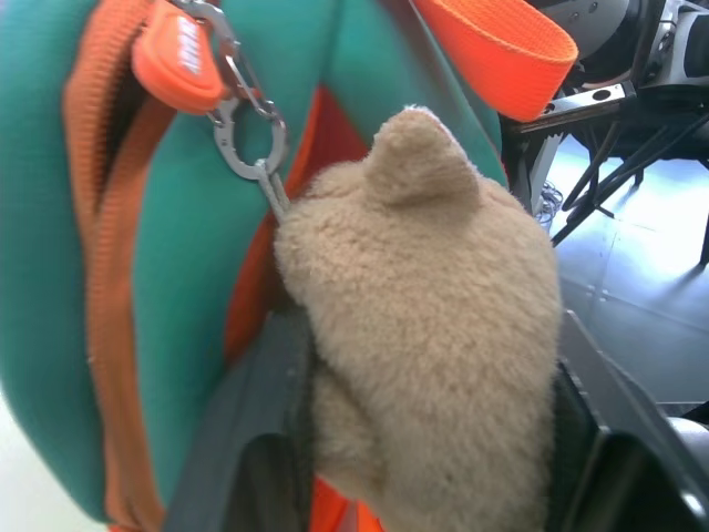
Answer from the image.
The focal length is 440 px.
So how far is the point at (481, 427) from the toy seen at (432, 333), in m? Tell me briefly.
About 0.015 metres.

Looking at this photo, what's the depth of the toy seen at (432, 333), in m? Tell me briefly.
Depth: 0.067 metres.

Along the viewing direction, how far away is the point at (465, 398), in m? Tell me briefly.
About 0.064 metres.

please estimate depth for the point at (556, 313)
[m] Tell me briefly.
0.073 metres from the camera.

